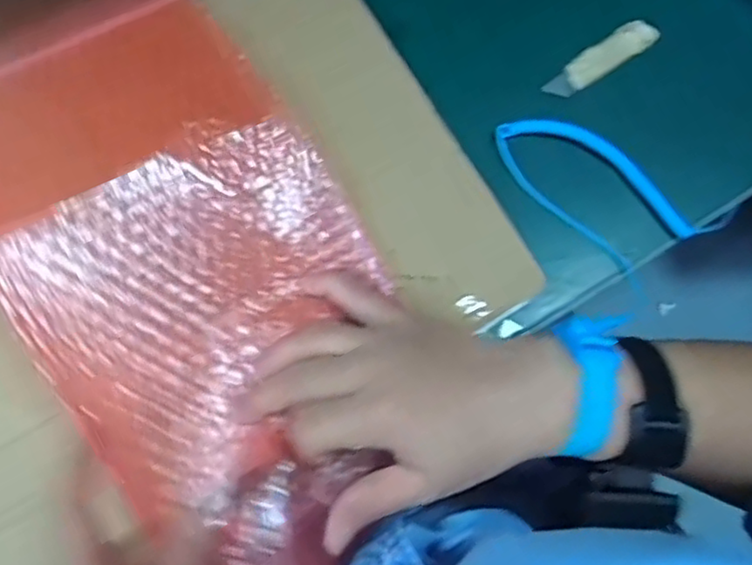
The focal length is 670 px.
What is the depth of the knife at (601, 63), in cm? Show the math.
Edge pixels: (545, 93), (653, 26)
Real size parallel to the image plane ≈ 8.6 cm
Size in pixels = √((653 - 545)² + (93 - 26)²) = 127 px
Distance = focal length · real size / size in pixels = 670 · 8.6 / 127 = 45.4 cm
